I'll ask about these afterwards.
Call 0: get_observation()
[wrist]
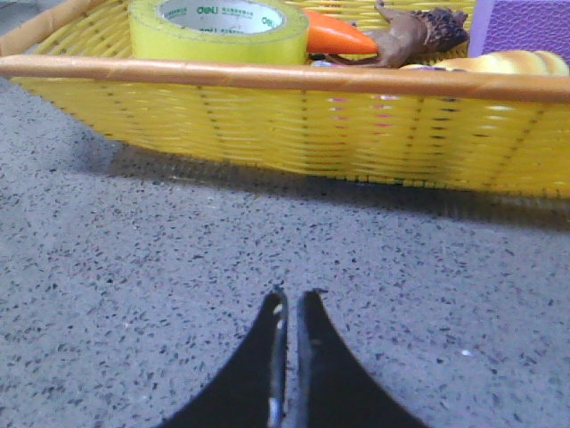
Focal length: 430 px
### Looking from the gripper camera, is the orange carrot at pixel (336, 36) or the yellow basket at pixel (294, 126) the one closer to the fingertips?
The yellow basket.

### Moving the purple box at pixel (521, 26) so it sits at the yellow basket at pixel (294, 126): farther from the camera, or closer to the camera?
Closer.

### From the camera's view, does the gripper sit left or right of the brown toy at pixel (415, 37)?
Left.

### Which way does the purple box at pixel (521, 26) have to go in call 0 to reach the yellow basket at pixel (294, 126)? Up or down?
Down.

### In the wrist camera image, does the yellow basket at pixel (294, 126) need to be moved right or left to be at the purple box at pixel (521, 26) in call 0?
Right.

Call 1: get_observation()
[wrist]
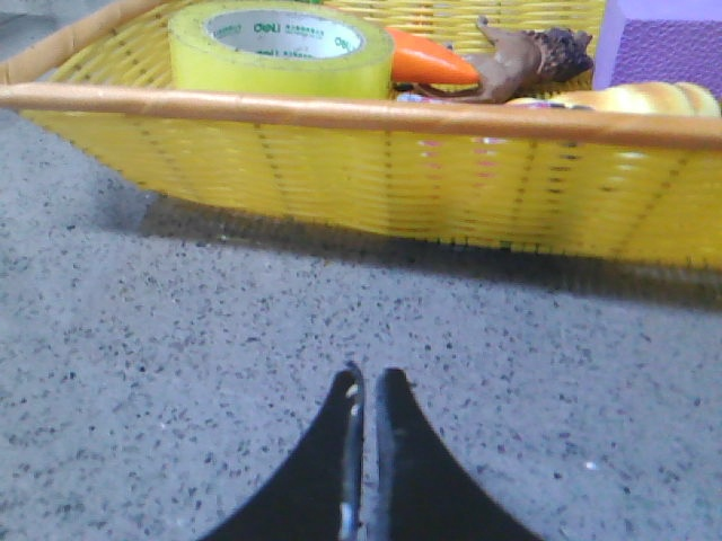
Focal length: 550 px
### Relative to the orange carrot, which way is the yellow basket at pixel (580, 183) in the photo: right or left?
Right.

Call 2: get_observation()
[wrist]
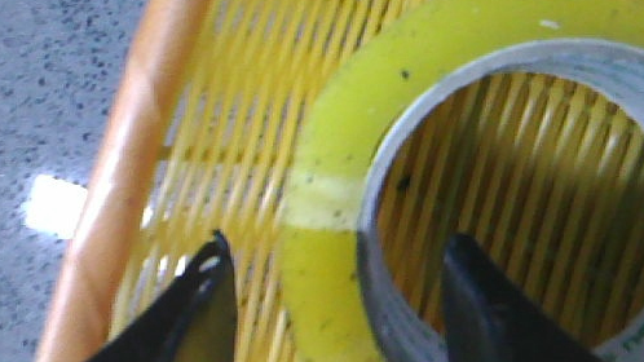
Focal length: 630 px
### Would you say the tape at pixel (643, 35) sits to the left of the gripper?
No.

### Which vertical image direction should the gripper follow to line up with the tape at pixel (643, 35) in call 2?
Up.

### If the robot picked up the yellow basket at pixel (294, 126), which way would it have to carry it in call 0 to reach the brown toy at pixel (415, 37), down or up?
Up.

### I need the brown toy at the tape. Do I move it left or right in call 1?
Left.

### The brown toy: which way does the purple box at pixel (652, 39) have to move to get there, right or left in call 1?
Left.

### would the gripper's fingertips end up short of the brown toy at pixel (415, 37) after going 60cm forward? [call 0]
No.

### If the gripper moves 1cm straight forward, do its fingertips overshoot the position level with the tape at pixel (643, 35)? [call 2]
No.

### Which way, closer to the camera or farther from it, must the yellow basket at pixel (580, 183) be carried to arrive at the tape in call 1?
Farther.

